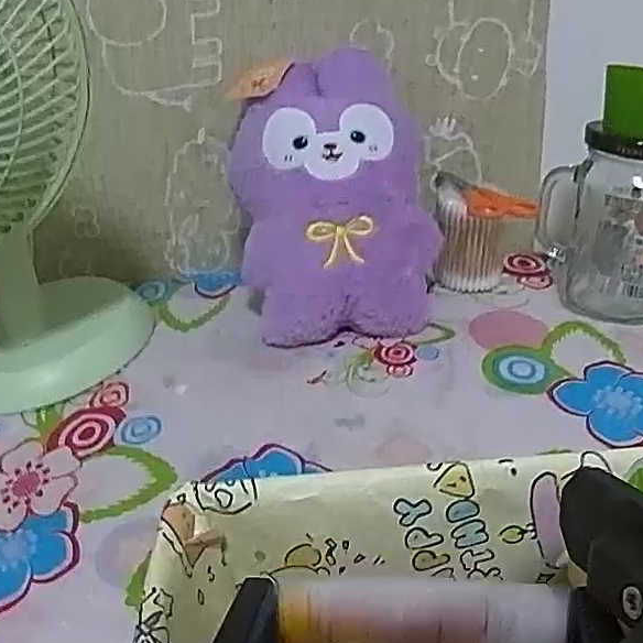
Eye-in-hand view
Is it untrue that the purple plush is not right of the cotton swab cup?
no
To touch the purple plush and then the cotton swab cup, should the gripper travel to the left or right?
right
